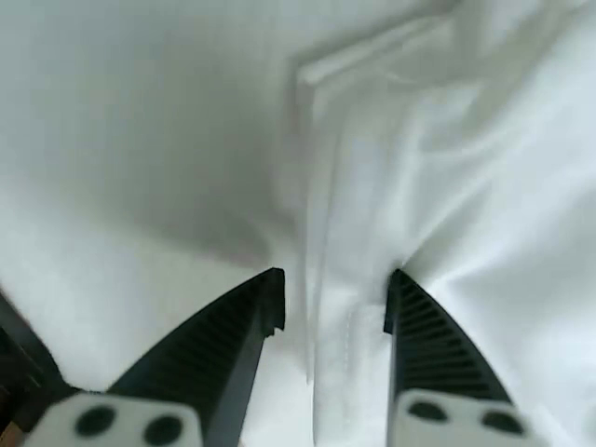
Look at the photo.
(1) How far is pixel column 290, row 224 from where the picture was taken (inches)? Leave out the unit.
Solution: 4.6
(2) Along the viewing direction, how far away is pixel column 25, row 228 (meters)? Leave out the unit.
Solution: 0.125
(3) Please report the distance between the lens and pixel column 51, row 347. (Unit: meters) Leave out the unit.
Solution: 0.152
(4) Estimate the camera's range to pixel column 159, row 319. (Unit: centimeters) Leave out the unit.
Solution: 14.1
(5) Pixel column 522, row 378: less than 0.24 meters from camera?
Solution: yep
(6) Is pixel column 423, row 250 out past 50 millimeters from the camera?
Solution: yep
